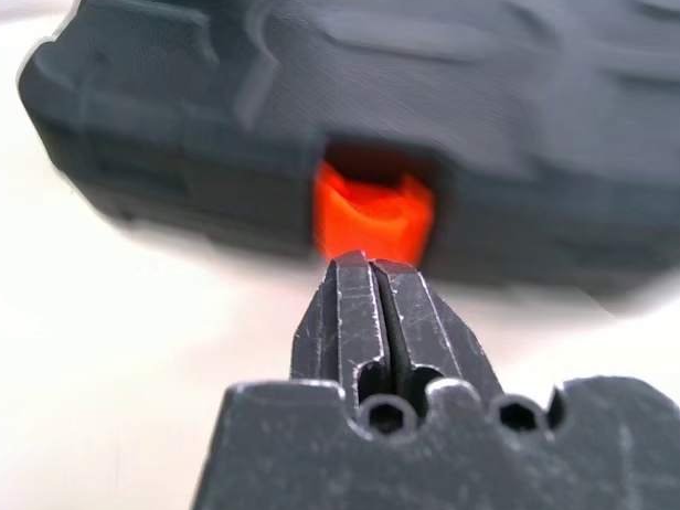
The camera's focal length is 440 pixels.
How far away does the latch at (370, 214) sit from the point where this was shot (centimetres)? ~11.5 cm
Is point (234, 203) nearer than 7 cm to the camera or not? No
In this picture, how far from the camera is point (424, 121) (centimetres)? ~11.4 cm
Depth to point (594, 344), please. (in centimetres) ~14.7 cm
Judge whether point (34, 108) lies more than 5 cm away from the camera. Yes
